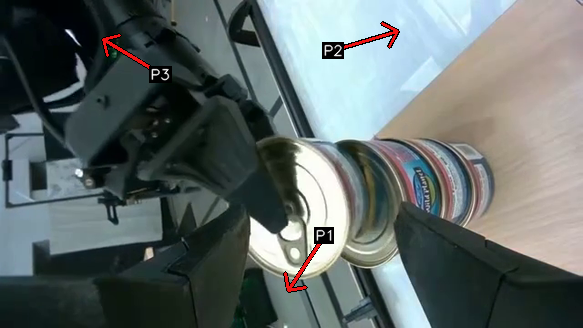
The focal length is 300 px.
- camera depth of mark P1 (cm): 225.6
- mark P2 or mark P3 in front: mark P3
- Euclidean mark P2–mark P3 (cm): 30.6
